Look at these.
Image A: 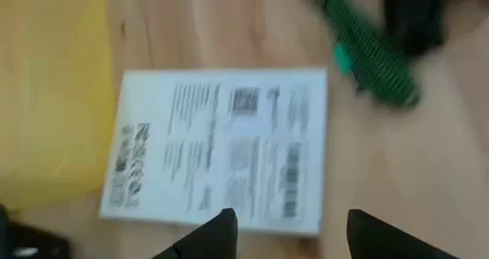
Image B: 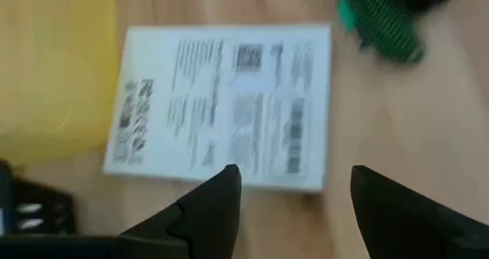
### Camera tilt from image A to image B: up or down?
down

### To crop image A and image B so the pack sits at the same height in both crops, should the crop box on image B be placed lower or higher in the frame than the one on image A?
higher

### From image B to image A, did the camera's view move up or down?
up

